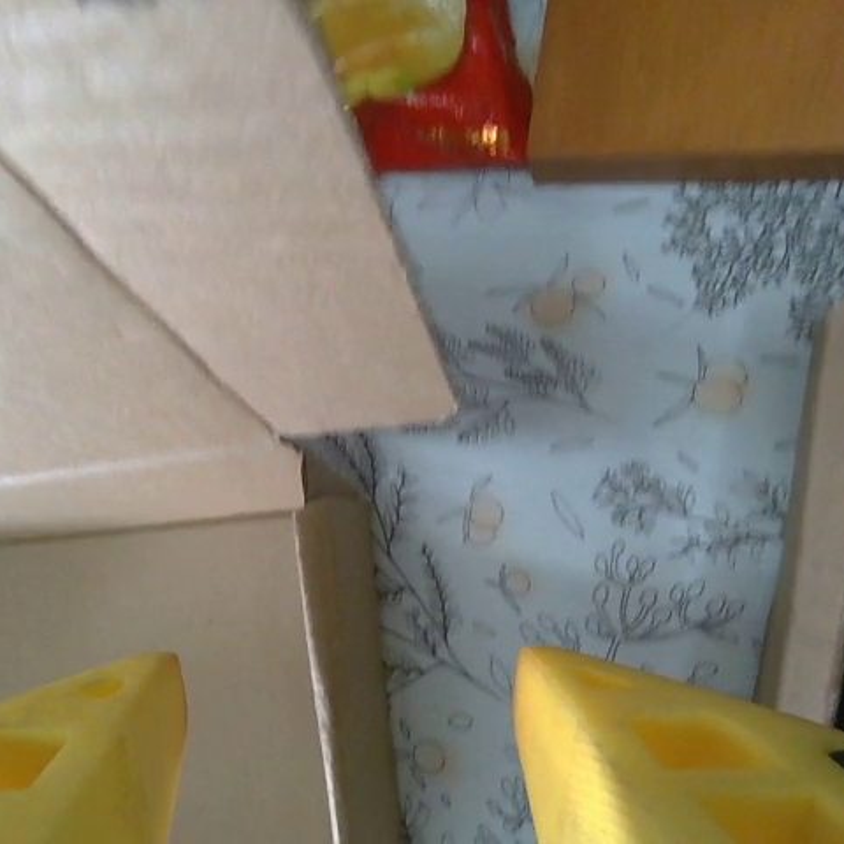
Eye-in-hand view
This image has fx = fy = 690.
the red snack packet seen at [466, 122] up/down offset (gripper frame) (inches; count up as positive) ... 2.6
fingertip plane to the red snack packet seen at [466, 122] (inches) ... 5.3
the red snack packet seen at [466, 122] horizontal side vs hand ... right
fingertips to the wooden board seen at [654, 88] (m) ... 0.160
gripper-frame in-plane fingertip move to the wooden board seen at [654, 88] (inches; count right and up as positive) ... 3.1, 3.0
